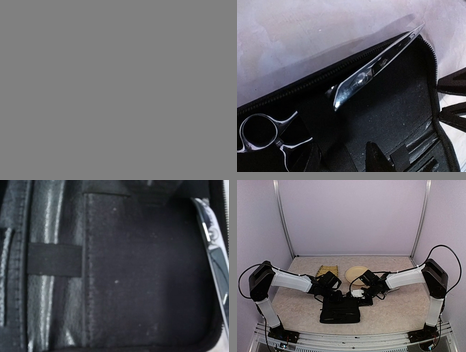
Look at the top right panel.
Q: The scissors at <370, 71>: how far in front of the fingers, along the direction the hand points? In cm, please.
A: 3.2 cm
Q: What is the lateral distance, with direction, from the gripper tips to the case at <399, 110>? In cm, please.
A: right 4.8 cm
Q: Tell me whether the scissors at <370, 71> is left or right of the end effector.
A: right
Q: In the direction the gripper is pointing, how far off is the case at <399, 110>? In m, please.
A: 0.035 m
